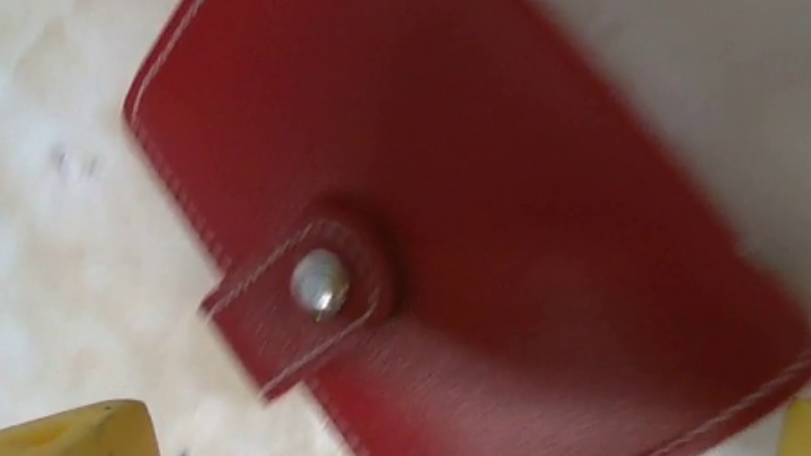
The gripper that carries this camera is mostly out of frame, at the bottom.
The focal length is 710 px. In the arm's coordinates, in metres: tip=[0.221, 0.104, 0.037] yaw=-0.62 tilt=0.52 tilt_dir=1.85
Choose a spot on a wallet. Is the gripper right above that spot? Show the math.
Wallet: at (482, 267)
Spot straight below the gripper: (518, 376)
Gap right in the picture ≈ -0.006 m
Gap up in the picture ≈ 0.018 m
Picture right, in the arm's axes = (cos(yaw), sin(yaw)) = (cos(-0.62), sin(-0.62)) = (0.814, -0.581)
Picture up, in the arm's axes = (-sin(yaw), cos(yaw)) = (0.581, 0.814)
Move = gap right × picture right + gap up × picture up = -0.006 × (0.814, -0.581) + 0.018 × (0.581, 0.814) = (0.006, 0.018) m
Target = tip + move = (0.221, 0.104) + (0.006, 0.018) = (0.227, 0.122) m
Distance to move = √(0.006² + 0.018²) = 0.019 m
Lined up (within 0.02 m)? 0.019 < 0.02, so yes
